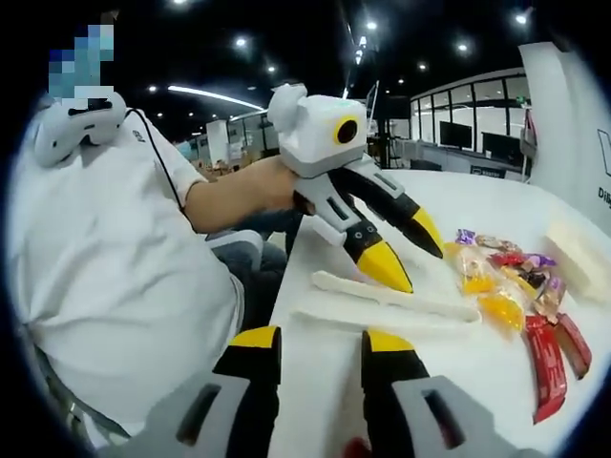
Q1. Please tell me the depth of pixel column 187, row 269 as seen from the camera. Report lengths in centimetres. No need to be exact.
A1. about 18cm

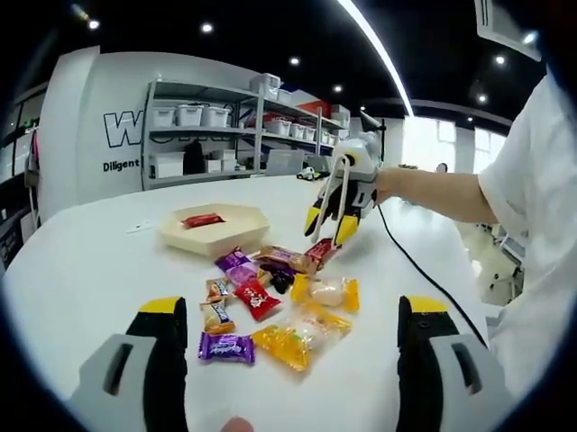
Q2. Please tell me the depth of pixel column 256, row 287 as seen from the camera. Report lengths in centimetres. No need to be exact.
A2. about 18cm

